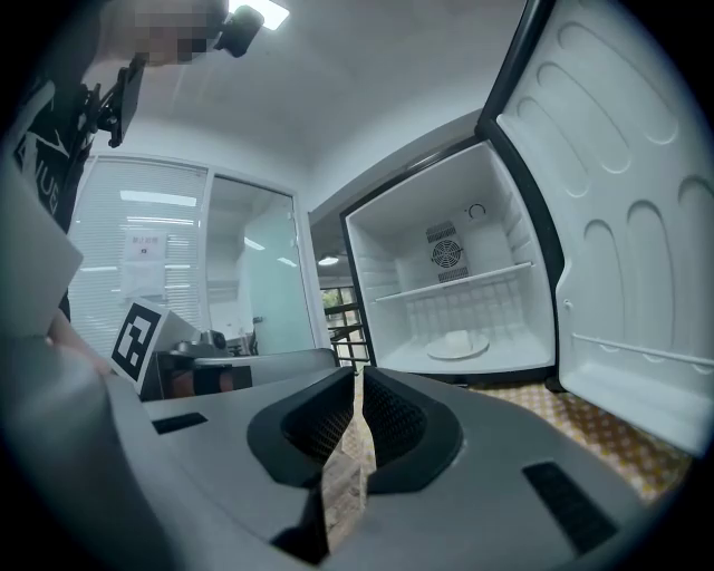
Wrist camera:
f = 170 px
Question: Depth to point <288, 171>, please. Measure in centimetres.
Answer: 175.1

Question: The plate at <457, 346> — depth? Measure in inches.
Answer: 13.3

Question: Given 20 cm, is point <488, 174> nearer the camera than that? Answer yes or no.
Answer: no

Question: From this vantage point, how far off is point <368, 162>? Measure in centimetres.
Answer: 140.5

